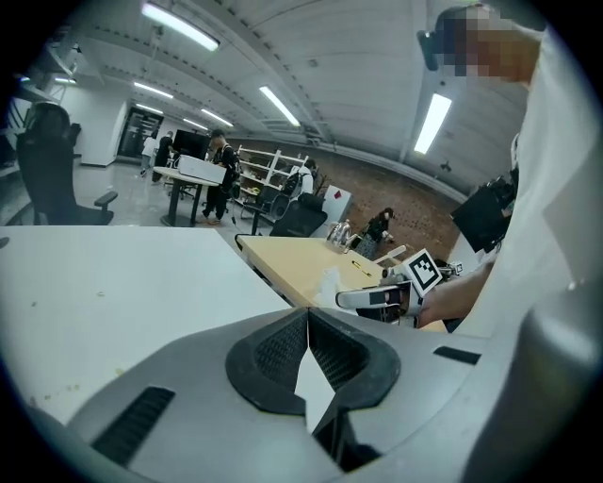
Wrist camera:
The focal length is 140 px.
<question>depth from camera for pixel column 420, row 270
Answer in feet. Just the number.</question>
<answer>0.7</answer>
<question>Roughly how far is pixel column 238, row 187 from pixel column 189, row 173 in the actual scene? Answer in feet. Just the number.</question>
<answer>2.9</answer>
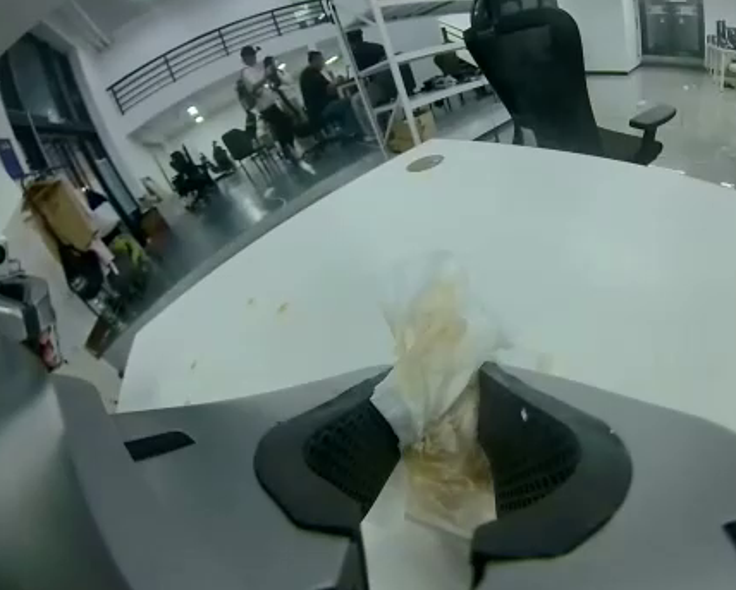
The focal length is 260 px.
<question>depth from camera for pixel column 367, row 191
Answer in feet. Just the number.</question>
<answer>1.1</answer>
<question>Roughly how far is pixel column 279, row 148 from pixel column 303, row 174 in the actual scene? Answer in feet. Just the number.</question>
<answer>3.4</answer>
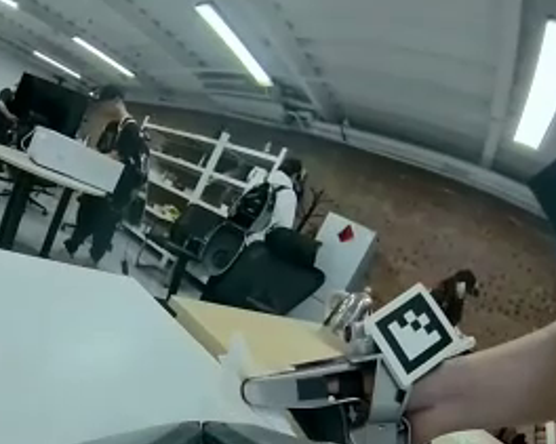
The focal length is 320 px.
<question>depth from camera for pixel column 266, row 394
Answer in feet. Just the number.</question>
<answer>0.9</answer>
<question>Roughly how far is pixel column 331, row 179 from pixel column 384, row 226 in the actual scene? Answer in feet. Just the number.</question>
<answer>3.0</answer>
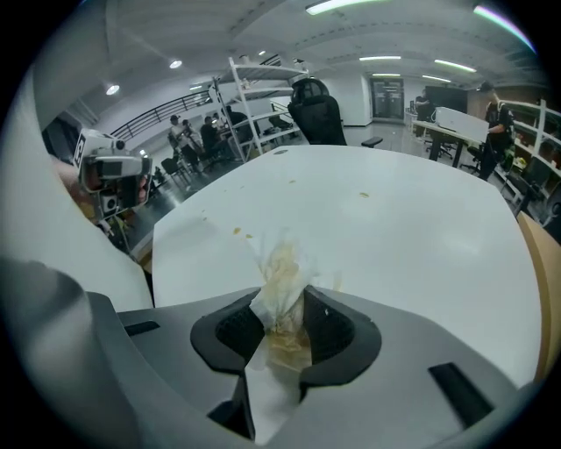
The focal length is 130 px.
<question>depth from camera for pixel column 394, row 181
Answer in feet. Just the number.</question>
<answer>0.6</answer>
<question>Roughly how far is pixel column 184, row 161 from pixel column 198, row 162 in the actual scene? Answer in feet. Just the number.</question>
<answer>1.3</answer>
